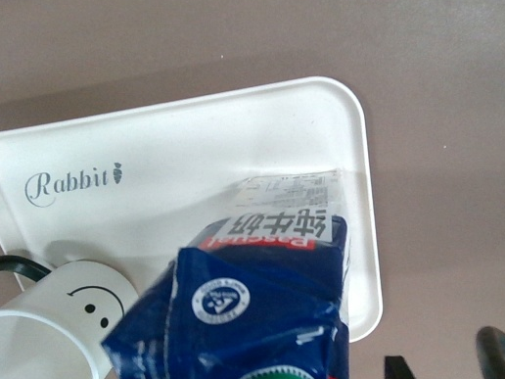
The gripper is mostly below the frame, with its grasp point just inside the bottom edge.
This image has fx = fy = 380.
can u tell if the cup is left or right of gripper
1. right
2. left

2.

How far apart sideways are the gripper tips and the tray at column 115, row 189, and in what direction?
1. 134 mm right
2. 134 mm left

2.

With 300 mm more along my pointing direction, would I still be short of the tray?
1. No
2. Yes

1.

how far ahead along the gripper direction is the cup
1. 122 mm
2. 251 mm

1.

